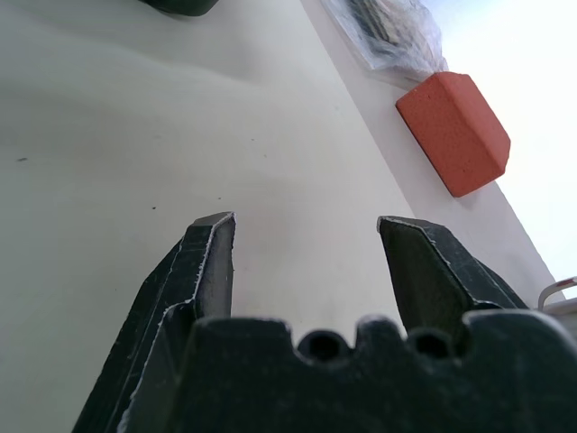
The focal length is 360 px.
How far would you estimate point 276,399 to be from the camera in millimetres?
49

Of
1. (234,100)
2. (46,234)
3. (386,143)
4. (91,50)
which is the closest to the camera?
(46,234)

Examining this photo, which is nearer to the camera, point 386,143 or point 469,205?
point 386,143

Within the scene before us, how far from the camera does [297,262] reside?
0.149 m

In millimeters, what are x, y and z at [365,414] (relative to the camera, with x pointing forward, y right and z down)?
(47, 11, 27)

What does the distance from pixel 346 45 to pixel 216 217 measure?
0.300 meters

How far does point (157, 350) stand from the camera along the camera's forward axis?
0.058 meters

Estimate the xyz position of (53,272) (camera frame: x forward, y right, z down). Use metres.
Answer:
(0.086, -0.056, 0.015)

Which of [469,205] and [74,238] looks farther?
[469,205]

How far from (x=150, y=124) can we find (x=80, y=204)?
4.5 centimetres

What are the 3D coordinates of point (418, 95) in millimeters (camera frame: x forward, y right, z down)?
(326, 125, -109)

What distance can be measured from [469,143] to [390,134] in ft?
0.241

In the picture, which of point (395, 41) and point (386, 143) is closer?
point (386, 143)

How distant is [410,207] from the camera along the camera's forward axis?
0.902 ft

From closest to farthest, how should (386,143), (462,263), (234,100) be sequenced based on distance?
(462,263), (234,100), (386,143)

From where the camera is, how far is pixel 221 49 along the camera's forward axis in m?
0.189

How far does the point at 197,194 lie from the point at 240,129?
51 mm

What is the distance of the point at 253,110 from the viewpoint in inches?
7.24

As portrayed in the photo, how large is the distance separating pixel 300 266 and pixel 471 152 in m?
0.255

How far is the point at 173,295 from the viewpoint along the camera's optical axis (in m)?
0.065

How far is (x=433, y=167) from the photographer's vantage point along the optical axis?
0.357 m

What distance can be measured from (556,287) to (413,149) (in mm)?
186

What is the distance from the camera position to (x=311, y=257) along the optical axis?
0.158 m
